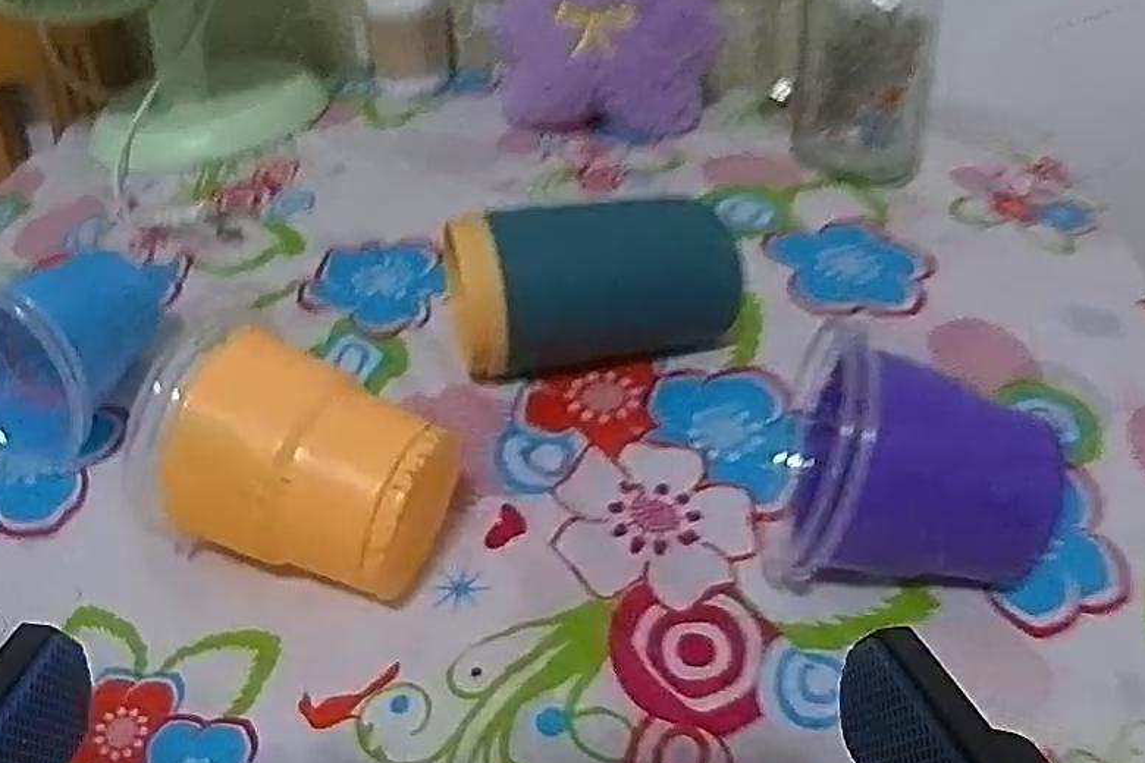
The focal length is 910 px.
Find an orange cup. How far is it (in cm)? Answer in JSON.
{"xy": [263, 448], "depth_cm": 24.2}
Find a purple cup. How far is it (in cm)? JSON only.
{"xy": [924, 482], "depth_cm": 21.4}
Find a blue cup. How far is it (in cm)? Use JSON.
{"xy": [59, 355], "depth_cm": 28.8}
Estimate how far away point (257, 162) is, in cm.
53.6
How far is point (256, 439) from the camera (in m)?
0.242
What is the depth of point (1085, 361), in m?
0.325
